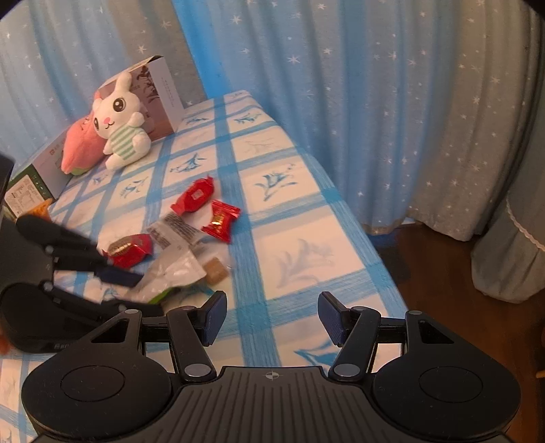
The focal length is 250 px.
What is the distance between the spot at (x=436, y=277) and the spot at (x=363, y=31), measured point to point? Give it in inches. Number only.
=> 39.1
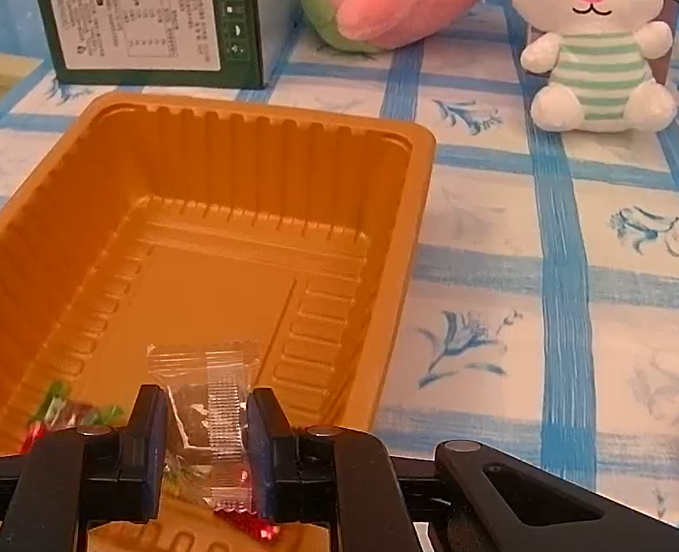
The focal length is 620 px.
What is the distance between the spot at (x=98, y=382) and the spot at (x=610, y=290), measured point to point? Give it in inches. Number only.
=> 11.6
